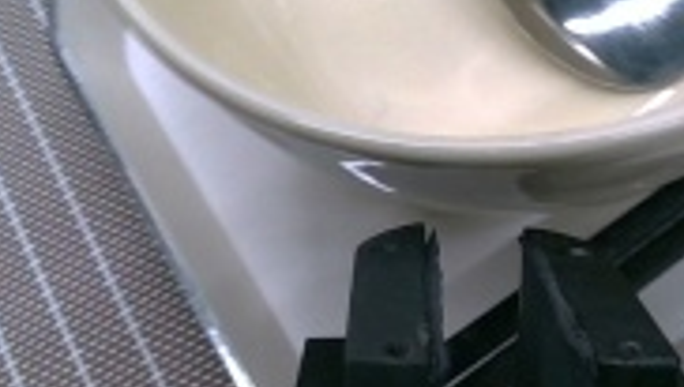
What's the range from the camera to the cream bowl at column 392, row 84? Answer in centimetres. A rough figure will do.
16 cm or so.
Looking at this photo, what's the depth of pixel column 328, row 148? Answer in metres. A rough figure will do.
Maybe 0.09 m.
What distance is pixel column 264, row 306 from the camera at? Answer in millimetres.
Looks like 156 mm.
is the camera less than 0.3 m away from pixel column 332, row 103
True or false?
true
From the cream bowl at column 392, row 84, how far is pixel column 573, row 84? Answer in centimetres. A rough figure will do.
Looks like 3 cm.
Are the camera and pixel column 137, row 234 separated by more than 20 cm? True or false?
false
